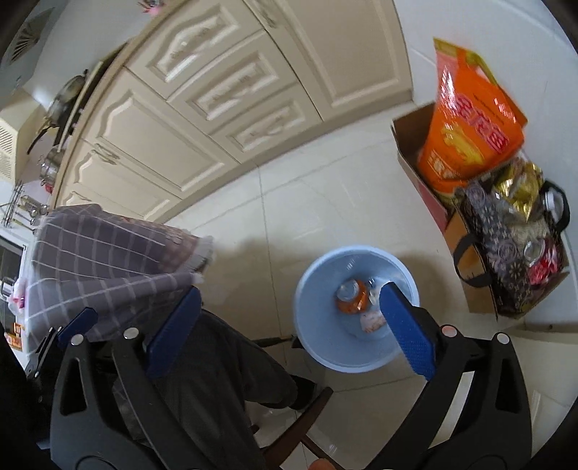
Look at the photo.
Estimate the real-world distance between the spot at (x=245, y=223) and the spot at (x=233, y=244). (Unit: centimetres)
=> 10.0 centimetres.
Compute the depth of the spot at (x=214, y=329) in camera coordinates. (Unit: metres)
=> 0.301 metres.
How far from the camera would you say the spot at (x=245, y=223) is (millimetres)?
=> 937 millimetres.
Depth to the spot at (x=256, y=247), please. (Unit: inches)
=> 34.2 inches.
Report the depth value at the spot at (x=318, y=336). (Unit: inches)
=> 17.5 inches.
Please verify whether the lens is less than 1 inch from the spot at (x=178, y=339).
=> Nope.
